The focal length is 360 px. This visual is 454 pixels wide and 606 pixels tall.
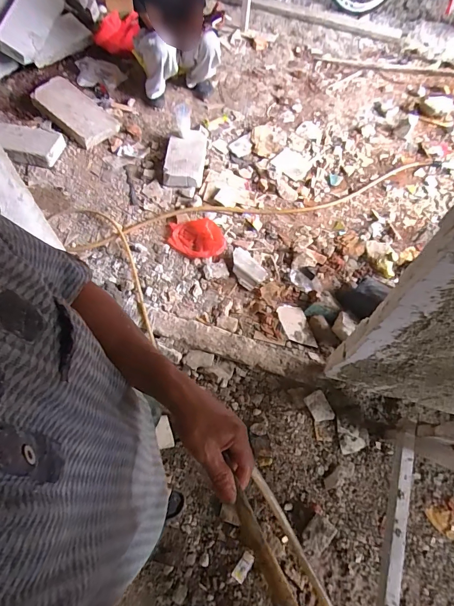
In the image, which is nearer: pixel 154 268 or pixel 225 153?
pixel 154 268

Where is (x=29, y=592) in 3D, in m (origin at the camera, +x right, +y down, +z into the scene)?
(-0.118, 0.173, 0.213)

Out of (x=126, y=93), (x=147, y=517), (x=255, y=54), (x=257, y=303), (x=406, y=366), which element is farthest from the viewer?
(x=255, y=54)

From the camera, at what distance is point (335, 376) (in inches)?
52.18

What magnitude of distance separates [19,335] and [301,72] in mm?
2665

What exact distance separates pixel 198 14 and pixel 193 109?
1.520ft

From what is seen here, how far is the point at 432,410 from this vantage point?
1292 mm

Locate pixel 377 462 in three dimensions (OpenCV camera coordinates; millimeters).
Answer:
(523, 553, 1239)

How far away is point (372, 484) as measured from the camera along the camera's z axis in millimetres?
1211

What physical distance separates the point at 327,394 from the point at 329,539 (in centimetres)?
45.3

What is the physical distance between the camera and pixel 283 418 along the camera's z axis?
1316 mm

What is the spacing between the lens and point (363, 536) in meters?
1.138

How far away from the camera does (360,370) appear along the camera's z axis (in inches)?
46.87

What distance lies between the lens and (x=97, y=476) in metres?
0.330

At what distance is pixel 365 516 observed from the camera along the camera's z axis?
1166 mm

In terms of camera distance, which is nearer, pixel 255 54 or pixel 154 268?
pixel 154 268

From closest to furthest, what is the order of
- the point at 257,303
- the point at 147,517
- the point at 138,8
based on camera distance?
the point at 147,517 → the point at 257,303 → the point at 138,8

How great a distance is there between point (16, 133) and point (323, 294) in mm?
1748

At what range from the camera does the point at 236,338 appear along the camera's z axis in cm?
144.6

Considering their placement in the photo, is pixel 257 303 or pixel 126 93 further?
pixel 126 93

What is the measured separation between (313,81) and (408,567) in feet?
8.315

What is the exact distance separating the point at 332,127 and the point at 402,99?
0.522m

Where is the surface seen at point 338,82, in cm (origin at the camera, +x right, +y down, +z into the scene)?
(71.1, -140.0, 226.8)
